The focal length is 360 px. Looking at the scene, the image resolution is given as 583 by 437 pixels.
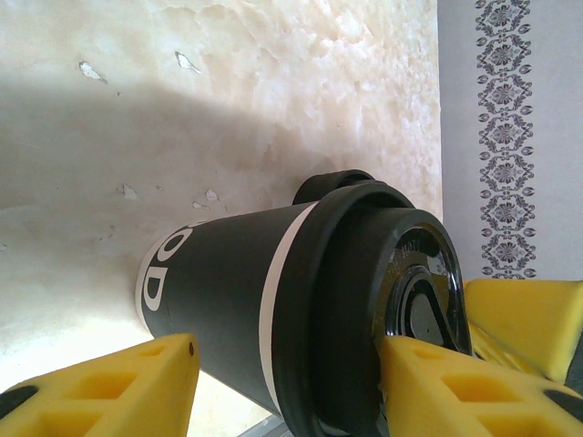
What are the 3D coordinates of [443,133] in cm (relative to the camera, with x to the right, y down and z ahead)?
(26.1, -14.6, 58.9)

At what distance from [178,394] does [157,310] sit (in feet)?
0.23

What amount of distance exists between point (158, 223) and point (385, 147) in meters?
0.27

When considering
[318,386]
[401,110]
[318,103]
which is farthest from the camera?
[401,110]

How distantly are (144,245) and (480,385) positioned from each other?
0.487ft

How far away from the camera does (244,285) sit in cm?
10.3

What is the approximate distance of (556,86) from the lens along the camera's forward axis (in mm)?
492

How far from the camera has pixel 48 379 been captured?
6.7 cm

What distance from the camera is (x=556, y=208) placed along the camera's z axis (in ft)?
1.62

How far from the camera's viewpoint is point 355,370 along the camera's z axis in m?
0.09

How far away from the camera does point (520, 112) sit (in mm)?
519

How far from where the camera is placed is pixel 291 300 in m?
0.09

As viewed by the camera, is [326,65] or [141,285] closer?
[141,285]

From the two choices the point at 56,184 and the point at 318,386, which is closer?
the point at 318,386

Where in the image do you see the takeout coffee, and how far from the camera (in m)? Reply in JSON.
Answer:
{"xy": [229, 283], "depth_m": 0.109}

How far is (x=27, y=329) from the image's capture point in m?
0.14

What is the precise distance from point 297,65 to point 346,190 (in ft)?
0.63

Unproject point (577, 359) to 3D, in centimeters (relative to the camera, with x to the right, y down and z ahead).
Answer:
(9.1, 4.3, 11.1)
